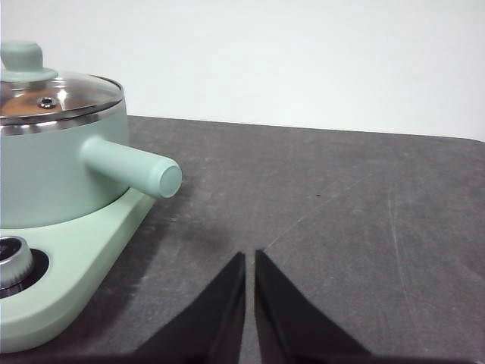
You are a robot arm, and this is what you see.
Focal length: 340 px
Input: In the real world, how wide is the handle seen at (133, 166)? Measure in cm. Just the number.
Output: 2.8
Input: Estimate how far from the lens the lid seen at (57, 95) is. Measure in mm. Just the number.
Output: 275
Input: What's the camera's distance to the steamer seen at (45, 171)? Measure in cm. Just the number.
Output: 26.5
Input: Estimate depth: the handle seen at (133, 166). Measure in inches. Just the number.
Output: 9.9
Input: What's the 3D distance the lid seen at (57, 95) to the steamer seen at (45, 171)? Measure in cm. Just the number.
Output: 6.1
